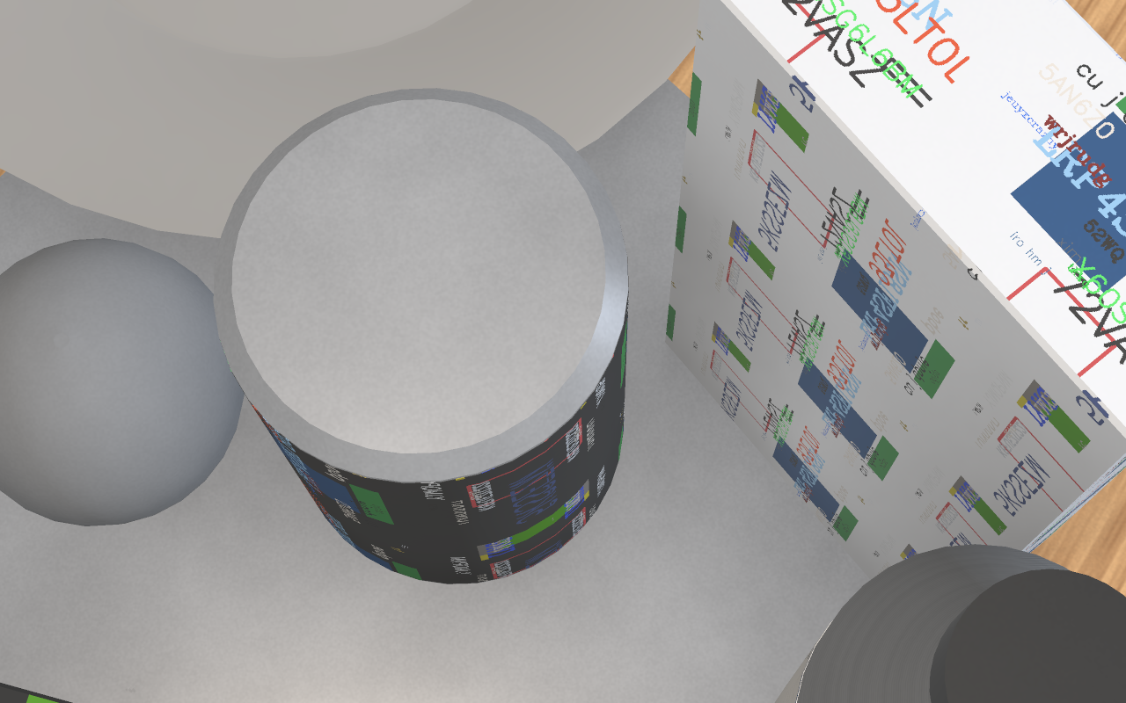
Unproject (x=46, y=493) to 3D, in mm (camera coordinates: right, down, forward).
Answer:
(-106, 29, 406)

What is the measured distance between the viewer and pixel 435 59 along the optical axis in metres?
0.472

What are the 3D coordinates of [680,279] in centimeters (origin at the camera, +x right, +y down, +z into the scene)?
(2.4, -1.5, 40.9)

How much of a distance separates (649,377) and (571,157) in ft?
0.360

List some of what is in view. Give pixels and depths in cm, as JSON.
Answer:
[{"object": "can", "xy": [433, 329], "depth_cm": 34.5}]

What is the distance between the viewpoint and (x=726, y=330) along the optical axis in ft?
1.327

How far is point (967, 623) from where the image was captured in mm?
268

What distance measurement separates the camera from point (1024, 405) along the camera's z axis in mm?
289

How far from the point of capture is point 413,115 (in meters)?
0.357

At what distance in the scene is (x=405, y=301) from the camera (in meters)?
0.347

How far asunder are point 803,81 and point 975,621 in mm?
79

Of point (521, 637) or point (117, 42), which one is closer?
point (521, 637)

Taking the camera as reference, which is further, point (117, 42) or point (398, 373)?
point (117, 42)

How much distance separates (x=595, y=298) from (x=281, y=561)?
0.134 meters

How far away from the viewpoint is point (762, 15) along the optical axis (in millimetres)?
283

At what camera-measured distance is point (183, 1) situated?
0.482 meters

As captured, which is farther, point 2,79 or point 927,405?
point 2,79

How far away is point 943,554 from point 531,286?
0.279 ft
